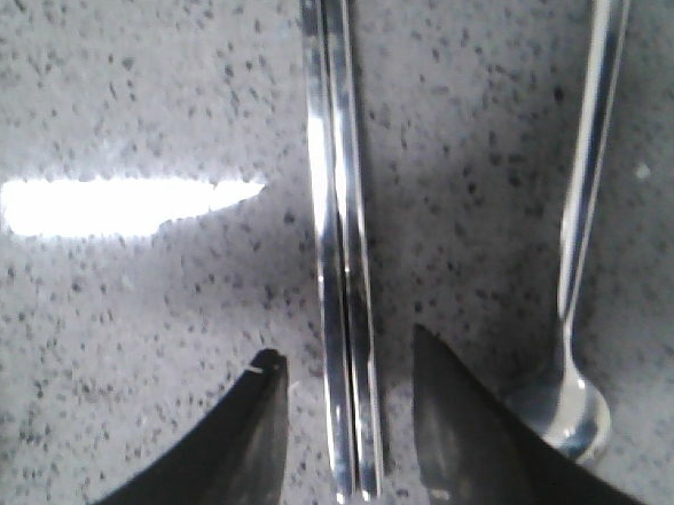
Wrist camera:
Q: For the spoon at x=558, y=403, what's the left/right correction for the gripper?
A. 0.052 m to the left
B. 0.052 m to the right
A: B.
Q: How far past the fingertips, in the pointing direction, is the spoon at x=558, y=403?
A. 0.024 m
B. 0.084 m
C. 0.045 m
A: A.
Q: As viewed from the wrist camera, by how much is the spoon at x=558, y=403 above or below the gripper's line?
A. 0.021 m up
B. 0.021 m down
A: B.
